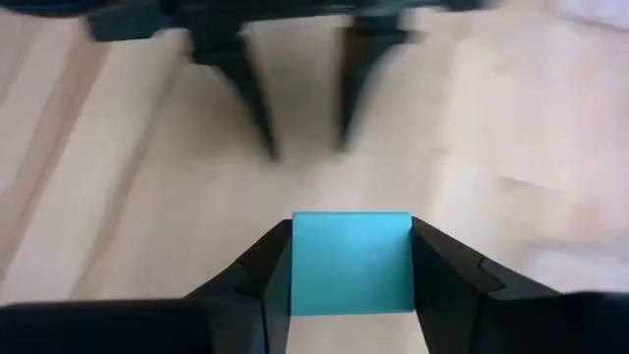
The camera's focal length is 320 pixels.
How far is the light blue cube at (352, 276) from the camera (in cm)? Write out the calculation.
Physical size ≈ 2.9 cm
Edge pixels: (352, 211), (352, 314)
Apparent size = 314 − 211 = 103 px
Depth = focal length × physical size ÷ apparent size = 320 × 2.9 ÷ 103 = 9.0 cm
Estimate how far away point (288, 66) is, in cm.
22.3
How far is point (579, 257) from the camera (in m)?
0.21
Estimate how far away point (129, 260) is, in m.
0.19
